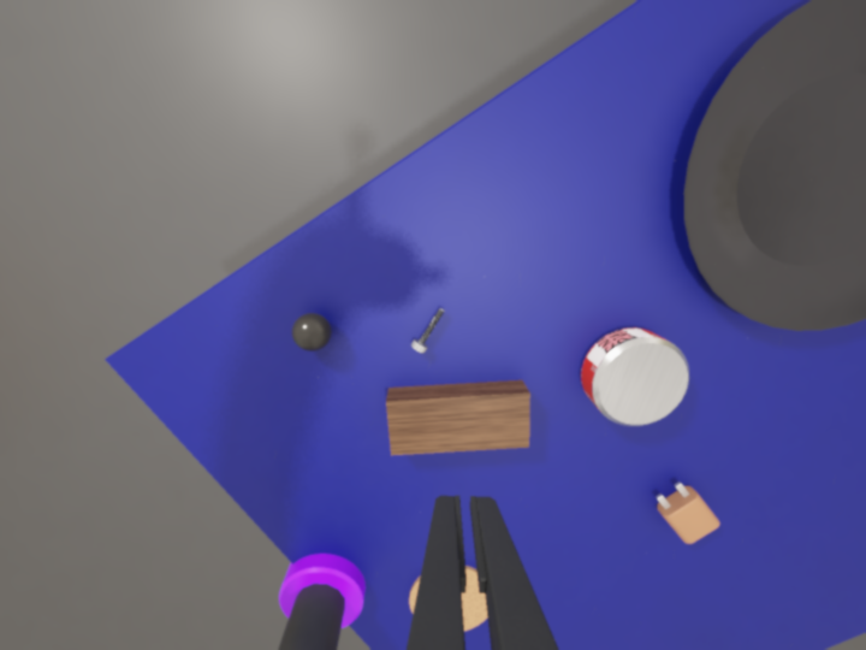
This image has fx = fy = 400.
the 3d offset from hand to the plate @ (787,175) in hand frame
28.1 centimetres to the right / 11.0 centimetres up / 25.6 centimetres forward
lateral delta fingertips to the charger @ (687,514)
24.5 centimetres to the right
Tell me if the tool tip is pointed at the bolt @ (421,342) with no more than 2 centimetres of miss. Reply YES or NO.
NO
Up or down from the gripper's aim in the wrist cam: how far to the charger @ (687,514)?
21.3 centimetres down
